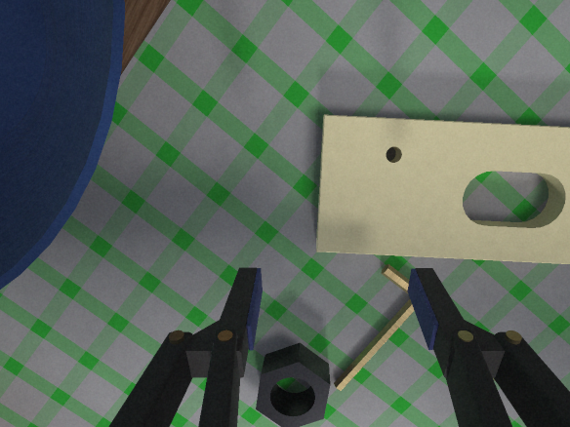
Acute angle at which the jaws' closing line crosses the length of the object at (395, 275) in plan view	53 deg
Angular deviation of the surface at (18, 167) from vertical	47 deg
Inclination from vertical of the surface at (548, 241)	90 deg
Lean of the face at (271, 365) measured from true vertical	0 deg
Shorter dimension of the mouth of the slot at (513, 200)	1 in
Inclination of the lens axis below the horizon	78 deg
